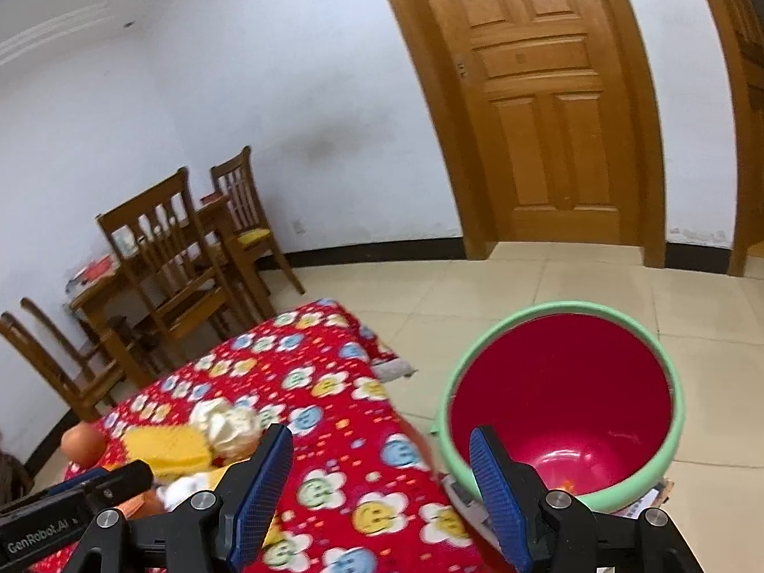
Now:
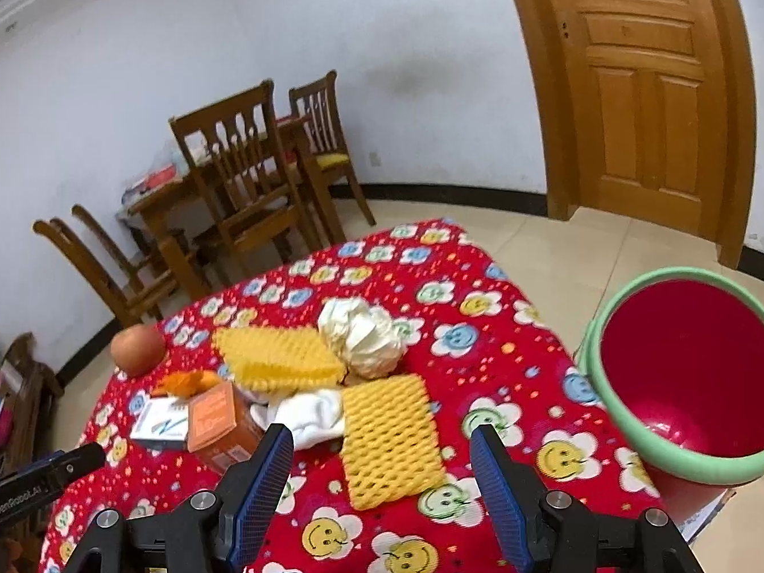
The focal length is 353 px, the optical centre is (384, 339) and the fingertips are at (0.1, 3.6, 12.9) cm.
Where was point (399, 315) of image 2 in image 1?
[267, 403]
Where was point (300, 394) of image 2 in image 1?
[182, 477]
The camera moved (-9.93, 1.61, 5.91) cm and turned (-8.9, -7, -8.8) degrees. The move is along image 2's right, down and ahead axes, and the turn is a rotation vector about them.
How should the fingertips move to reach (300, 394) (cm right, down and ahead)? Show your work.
In image 1: (182, 477)
Lens distortion: too large to triangulate
Estimated depth ≈ 22.4 cm
Right of the camera ≈ -5.5 cm
Down from the camera ≈ 3.6 cm
From the fingertips = (right, down, depth) - fingertips = (-5.5, 3.6, 22.4) - (0.1, 3.6, 12.9) = (-5.6, 0.0, 9.5) cm
Between the fingers? no
